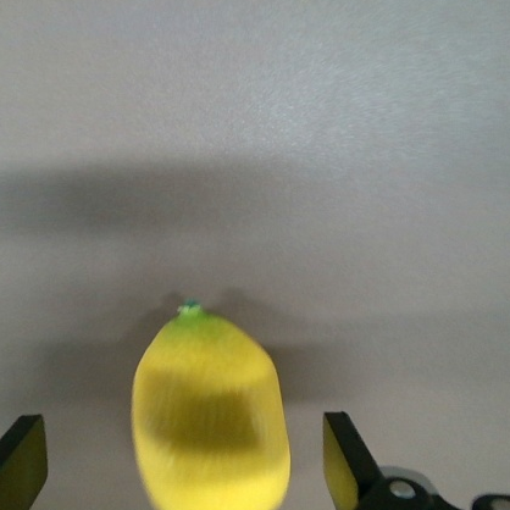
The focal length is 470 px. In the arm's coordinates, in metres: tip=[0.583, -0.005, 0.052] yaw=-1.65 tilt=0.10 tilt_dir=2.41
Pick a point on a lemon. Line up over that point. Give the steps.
Lemon: at (209, 427)
Where the gripper would land: (185, 418)
Gap right in the picture: about 0.008 m
Gap up in the picture: about -0.003 m
Picture right, in the arm's axes = (cos(yaw), sin(yaw)) = (cos(-1.65), sin(-1.65)) = (-0.079, -0.997)
Picture up, in the arm's axes = (-sin(yaw), cos(yaw)) = (0.997, -0.079)
Move = gap right * picture right + gap up * picture up = 0.008 * (-0.079, -0.997) + (-0.003) * (0.997, -0.079) = (-0.004, -0.008) m
Target = tip + move = (0.583, -0.005) + (-0.004, -0.008) = (0.579, -0.013) m
Length of the move = sqrt((-0.004)^2 + (-0.008)^2) = 0.009 m
Lined up already (within 0.02 m)? 0.009 < 0.02, so yes
